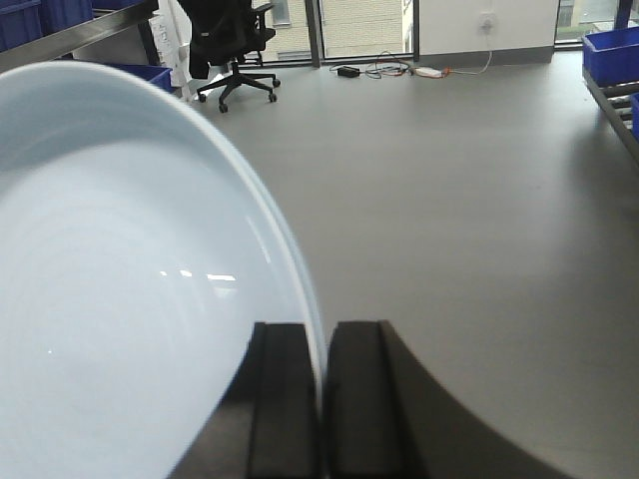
**Please report the distance between the lens and pixel (369, 316).**
1.54 meters

**what is distance of pixel (603, 183) to the camera**
2.06 meters

**How far do you reckon pixel (603, 183) is from pixel (496, 167)?**
0.43 meters

**Which lies at a shorter distance from the camera: pixel (633, 379) or pixel (496, 167)?**
pixel (633, 379)

**When you look at this picture and think about how far things are from the camera, which would you say is nearer, pixel (386, 157) or pixel (612, 368)?**
pixel (612, 368)

**From where this photo was taken, how far away is pixel (218, 272)?**
0.15 meters

**Next, the distance between pixel (386, 157) and pixel (633, 379).**
1.54 meters

